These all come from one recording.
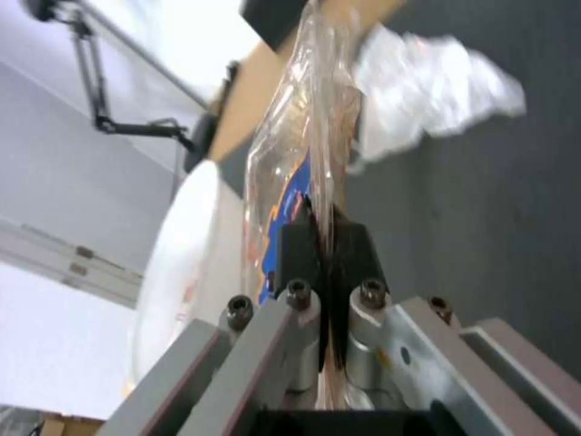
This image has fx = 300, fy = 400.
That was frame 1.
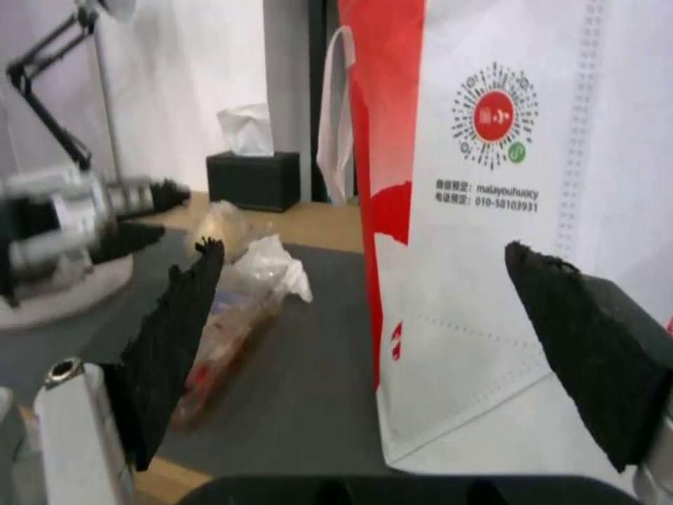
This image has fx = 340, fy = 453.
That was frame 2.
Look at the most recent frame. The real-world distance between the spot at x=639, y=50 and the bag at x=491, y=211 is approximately 9 cm.
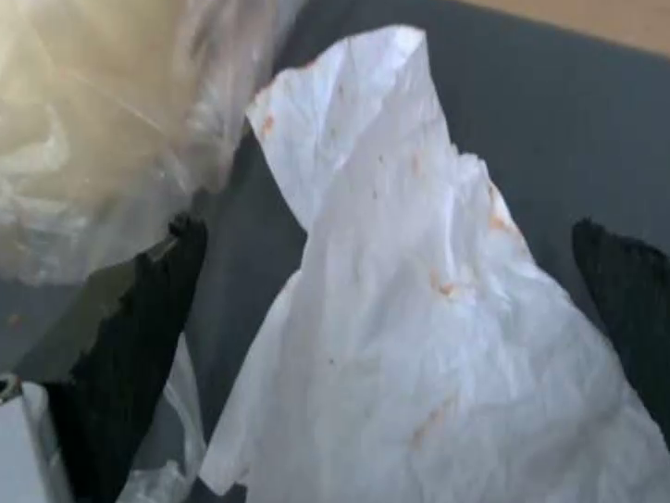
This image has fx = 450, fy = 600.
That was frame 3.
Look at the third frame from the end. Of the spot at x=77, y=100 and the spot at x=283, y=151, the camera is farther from the spot at x=77, y=100.
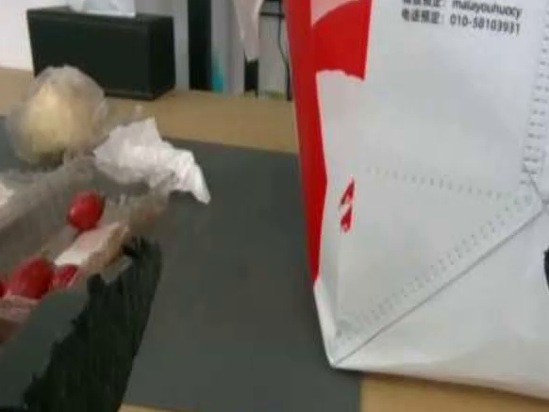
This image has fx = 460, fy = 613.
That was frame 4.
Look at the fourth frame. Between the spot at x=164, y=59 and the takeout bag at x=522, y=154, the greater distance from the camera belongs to the spot at x=164, y=59.
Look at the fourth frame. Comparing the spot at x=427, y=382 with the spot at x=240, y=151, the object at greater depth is the spot at x=240, y=151.
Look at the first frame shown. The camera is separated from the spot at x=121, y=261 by 101 cm.
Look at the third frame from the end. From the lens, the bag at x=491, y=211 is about 20 cm away.
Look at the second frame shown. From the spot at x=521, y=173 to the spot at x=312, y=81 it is 87 cm.
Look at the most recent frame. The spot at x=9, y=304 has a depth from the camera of 27 cm.
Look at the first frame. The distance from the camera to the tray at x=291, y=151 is 15 cm.
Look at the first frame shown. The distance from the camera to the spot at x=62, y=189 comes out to 97 cm.
